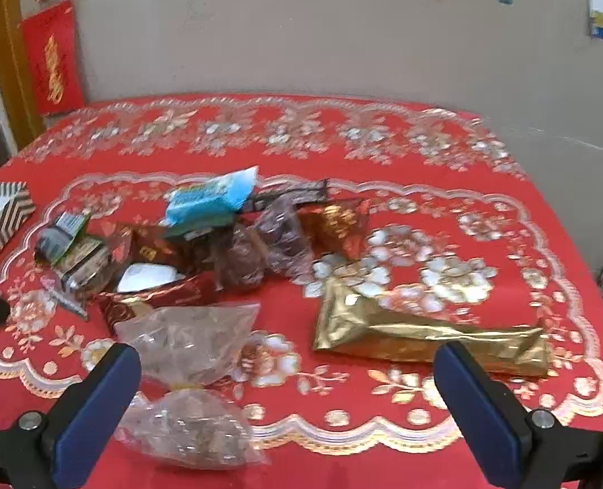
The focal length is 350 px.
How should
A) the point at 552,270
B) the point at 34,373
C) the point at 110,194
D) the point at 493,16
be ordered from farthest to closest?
the point at 493,16 → the point at 110,194 → the point at 552,270 → the point at 34,373

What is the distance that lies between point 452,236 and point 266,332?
0.202m

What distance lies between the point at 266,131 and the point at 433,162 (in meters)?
0.234

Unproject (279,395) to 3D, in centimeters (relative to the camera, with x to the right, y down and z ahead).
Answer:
(-1.3, 9.3, 19.8)

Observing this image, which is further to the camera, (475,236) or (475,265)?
(475,236)

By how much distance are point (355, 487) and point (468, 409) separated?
0.114 meters

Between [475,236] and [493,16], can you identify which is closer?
[475,236]

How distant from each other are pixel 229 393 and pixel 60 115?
0.806 meters

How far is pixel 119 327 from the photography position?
0.199m

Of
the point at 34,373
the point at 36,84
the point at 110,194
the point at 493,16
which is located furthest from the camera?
the point at 36,84

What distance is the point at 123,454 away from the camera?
0.517 ft

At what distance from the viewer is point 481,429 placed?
7.4cm

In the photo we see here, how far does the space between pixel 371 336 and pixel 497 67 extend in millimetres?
616

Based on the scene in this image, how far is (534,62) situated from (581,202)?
40.9cm

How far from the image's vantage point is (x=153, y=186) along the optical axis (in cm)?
36.3

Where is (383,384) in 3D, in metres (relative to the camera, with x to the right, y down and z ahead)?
(0.053, 0.089, 0.205)

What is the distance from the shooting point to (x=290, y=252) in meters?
0.259

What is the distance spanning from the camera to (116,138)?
46.4 centimetres

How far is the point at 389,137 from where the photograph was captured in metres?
0.475

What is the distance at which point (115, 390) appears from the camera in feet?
0.275

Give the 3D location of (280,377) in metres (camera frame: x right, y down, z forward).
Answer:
(-0.012, 0.084, 0.207)

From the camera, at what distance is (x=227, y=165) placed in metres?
0.398

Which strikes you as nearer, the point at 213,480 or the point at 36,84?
the point at 213,480
